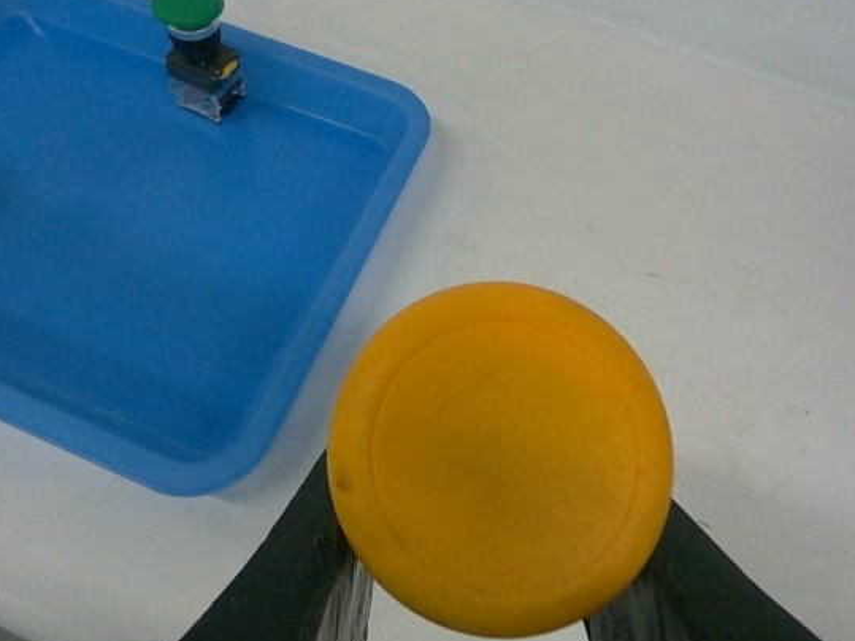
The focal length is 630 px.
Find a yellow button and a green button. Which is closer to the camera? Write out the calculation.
Yellow button: at (500, 437), depth ~ 6.9 cm
Green button: at (186, 2), depth ~ 33.8 cm
Comparison: 6.9 < 33.8
Closer to the camera: yellow button
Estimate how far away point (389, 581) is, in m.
0.066
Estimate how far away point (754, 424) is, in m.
0.335
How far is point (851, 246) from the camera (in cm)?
40.2
